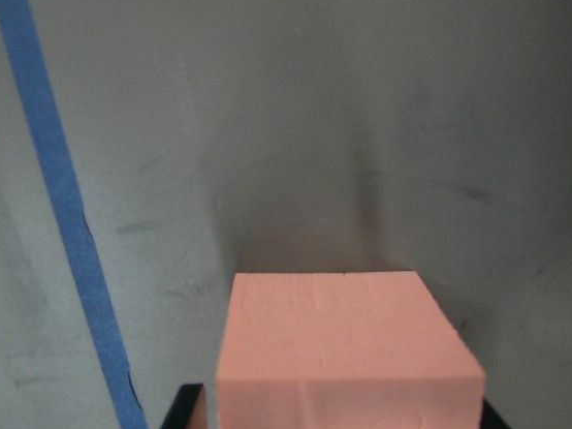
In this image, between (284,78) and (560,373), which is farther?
(560,373)

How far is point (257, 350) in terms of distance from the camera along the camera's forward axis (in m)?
0.12

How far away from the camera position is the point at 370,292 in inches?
5.76

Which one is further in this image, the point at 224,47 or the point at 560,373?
the point at 560,373

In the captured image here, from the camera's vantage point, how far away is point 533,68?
14.5 cm

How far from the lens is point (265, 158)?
0.492 ft

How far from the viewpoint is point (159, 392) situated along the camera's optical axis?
0.17m

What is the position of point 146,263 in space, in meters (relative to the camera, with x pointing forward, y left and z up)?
(0.159, 0.046, -0.016)

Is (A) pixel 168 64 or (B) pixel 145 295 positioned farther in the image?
(B) pixel 145 295

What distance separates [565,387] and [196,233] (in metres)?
0.15

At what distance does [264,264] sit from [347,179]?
0.04m

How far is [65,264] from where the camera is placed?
0.16 metres

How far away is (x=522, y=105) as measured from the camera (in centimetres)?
14.8

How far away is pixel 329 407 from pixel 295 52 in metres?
0.10

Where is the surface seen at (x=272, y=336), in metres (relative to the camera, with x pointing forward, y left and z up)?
(0.121, 0.004, -0.031)

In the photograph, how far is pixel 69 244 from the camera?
0.16 meters

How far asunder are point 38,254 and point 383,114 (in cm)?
12.0

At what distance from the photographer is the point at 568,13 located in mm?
140

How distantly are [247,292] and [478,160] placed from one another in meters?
0.08

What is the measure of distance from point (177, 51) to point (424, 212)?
0.09 metres

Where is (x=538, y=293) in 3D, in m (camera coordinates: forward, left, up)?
(0.166, -0.088, -0.027)
